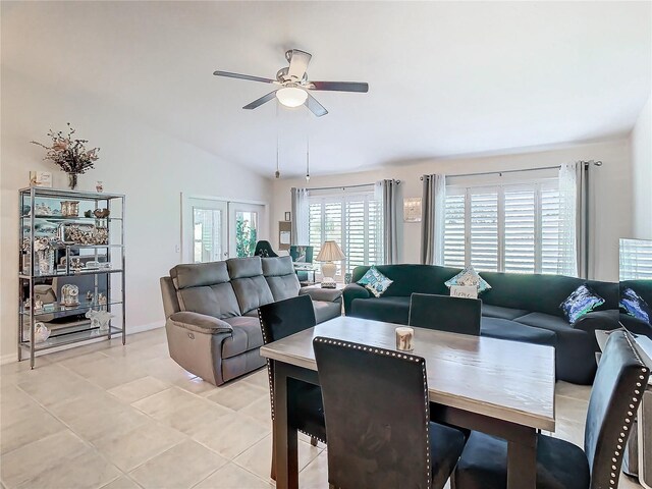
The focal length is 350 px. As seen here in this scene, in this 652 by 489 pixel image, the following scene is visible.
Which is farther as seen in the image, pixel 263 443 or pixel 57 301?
pixel 57 301

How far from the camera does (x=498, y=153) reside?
4.74m

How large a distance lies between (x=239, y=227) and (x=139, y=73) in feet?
10.6

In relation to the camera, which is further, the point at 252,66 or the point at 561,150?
the point at 561,150

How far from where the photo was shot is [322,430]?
1677 millimetres

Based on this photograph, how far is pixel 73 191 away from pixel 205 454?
3394 mm

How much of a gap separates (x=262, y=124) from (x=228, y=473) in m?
3.95

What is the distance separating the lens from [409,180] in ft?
18.2

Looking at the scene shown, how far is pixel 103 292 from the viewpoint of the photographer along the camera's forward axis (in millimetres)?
4500

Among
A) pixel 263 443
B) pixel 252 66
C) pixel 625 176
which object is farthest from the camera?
pixel 625 176

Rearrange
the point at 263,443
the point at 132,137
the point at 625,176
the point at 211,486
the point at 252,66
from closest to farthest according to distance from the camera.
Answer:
the point at 211,486 → the point at 263,443 → the point at 252,66 → the point at 625,176 → the point at 132,137

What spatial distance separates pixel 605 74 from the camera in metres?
2.87

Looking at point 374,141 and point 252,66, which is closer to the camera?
point 252,66

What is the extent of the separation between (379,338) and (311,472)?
0.90m

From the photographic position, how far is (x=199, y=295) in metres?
3.66

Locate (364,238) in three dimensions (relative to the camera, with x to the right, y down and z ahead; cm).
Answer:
(67, -10, 608)

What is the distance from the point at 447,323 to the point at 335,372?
1222mm

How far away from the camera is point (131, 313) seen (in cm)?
482

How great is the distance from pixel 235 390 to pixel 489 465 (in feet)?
7.58

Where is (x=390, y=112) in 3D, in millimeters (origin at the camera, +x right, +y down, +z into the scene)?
(740, -1509, 3949)

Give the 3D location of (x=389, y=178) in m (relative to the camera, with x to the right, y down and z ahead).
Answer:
(1.05, -1.09, 5.71)

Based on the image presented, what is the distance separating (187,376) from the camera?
3422mm

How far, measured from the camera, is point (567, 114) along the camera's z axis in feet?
11.8
